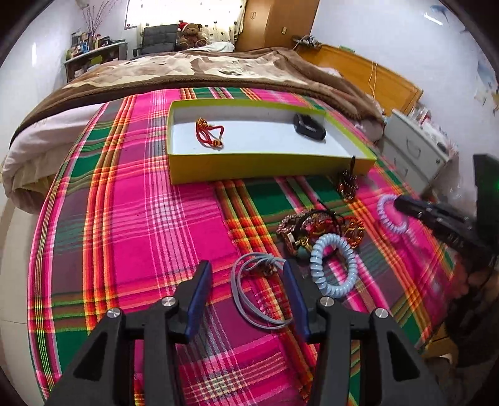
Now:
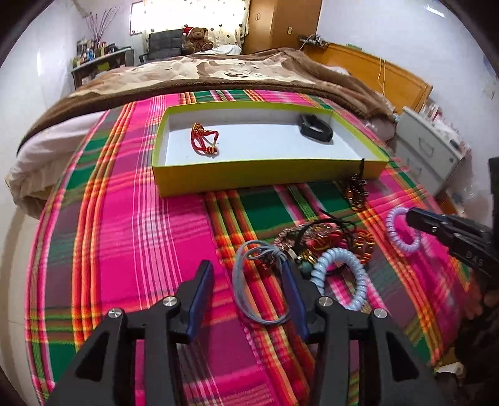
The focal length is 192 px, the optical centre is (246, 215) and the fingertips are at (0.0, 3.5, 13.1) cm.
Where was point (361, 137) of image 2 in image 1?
[351, 137]
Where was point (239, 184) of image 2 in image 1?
[244, 174]
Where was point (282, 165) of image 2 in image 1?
[284, 159]
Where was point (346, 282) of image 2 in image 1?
[340, 262]
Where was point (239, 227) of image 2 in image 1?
[247, 212]
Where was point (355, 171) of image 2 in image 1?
[346, 167]
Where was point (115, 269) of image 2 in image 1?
[130, 251]
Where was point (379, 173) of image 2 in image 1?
[368, 170]
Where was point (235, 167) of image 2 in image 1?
[241, 159]
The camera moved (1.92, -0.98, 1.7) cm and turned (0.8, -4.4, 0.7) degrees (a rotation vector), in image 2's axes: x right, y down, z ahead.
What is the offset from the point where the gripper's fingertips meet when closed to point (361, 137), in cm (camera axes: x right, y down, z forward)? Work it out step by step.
Match in image 1: (351, 137)
Lens distortion: too large to triangulate
Estimated depth ≈ 24.0 cm
Right of the camera ≈ 17.8 cm
Down from the camera ≈ -11.9 cm
From the fingertips = (right, down, depth) − fingertips = (17.8, -11.9, 24.0) − (0.0, 3.5, 13.1) = (17.8, -15.4, 10.9) cm
Between the fingers? no
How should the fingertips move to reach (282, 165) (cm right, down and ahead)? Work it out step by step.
Match in image 1: (284, 159)
Lens distortion: small
Corrected for the turn = (284, 159) rotated by (-0.8, 4.4, -0.7) degrees = (299, 160)
Parallax in x = 299 − 282 = 17 px
Pixels from centre = 299 − 246 = 53 px
Depth = (focal length × move right − pixels from centre × move ahead) ÷ parallax = (192 × 1.92 − 53 × 1.7) ÷ 17 = (368.64 − 90.1) ÷ 17 = 278.54 ÷ 17 = 16.4 cm
Right of the camera = (x − centre x) × depth ÷ focal length = (282 − 246) × 16.4 ÷ 192 = 3.1 cm
Down from the camera = (y − centre y) × depth ÷ focal length = (165 − 215) × 16.4 ÷ 192 = -4.3 cm
From the fingertips = (right, down, depth) − fingertips = (3.1, -4.3, 16.4) − (0.0, 3.5, 13.1) = (3.1, -7.8, 3.3) cm
Between the fingers? no
